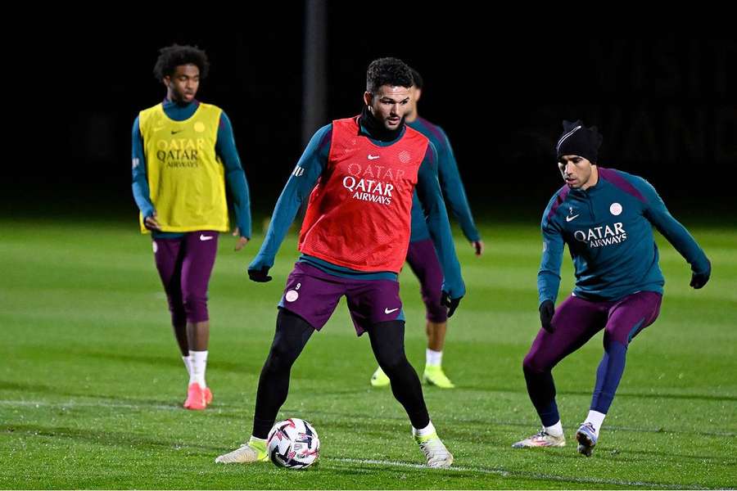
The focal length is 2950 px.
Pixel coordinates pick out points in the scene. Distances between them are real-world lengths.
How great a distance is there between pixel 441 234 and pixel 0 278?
72.8 ft

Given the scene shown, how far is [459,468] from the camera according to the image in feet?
47.3

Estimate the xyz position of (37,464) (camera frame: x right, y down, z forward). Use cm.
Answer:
(-162, 107, 1440)

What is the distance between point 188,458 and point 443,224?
1.80 m

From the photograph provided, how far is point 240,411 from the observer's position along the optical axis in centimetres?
1853

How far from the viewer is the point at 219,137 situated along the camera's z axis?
19.3 m

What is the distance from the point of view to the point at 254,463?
14.4 meters

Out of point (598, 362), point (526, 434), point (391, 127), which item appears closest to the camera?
point (391, 127)

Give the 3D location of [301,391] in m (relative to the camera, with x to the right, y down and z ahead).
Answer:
(-0.46, 1.02, 20.53)

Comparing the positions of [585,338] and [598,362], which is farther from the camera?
[598,362]

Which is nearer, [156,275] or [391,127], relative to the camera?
[391,127]

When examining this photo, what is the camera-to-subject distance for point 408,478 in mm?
13828

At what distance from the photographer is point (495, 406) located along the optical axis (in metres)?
19.3

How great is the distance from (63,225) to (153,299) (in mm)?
19564

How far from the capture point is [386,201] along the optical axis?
14.0 m

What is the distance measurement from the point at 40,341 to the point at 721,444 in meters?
10.5

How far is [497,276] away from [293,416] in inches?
790

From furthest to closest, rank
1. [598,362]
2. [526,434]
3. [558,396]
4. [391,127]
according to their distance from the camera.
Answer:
1. [598,362]
2. [558,396]
3. [526,434]
4. [391,127]

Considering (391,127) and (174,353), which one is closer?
(391,127)

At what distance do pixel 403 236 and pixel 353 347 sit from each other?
36.8 ft

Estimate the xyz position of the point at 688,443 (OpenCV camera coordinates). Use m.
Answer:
(1.76, 1.09, 16.28)

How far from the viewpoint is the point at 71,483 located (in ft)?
44.1

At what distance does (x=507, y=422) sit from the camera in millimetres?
17828
